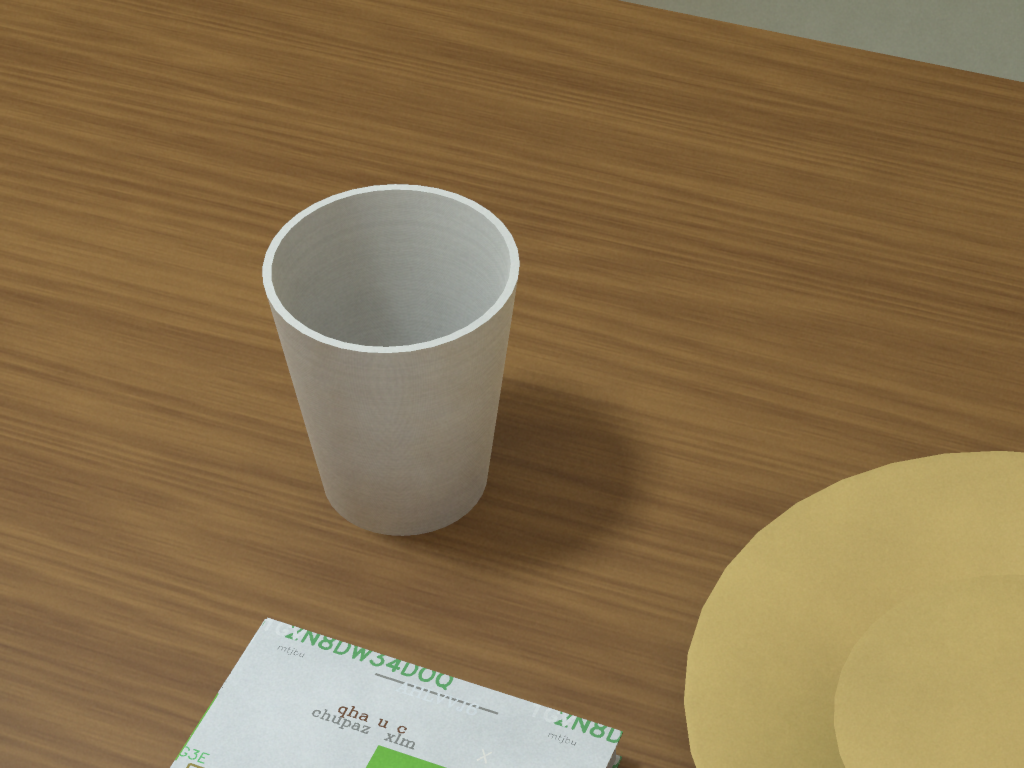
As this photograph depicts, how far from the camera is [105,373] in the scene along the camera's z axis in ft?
2.933

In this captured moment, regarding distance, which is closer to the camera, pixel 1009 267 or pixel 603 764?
pixel 603 764

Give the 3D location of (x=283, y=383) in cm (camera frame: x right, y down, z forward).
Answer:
(-8.9, 0.0, 88.9)

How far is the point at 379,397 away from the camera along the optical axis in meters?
0.767

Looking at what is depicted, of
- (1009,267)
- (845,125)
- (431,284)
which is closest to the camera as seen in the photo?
(431,284)

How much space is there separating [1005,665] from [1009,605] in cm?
2.7

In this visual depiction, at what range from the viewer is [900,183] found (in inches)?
38.26

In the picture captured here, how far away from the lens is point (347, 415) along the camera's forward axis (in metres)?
0.780

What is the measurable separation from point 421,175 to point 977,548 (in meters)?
0.304

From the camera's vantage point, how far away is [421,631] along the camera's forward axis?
797mm

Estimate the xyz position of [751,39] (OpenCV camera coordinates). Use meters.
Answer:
(0.110, -0.158, 1.049)

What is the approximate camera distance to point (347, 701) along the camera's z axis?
75.7 centimetres

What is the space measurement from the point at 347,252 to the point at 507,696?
17.3 centimetres

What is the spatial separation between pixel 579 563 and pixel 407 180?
0.230 meters

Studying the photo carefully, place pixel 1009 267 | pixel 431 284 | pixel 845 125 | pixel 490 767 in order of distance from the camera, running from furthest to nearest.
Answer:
pixel 845 125 → pixel 1009 267 → pixel 431 284 → pixel 490 767

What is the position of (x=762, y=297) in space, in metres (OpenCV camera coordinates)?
(0.101, -0.035, 0.921)

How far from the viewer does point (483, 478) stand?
0.836 m

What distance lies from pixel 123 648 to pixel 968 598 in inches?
11.63

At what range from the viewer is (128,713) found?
773 mm

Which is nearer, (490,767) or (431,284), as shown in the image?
(490,767)

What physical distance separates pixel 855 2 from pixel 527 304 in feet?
5.978

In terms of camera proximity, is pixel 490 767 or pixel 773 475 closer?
pixel 490 767

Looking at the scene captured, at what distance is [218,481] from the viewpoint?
851 millimetres
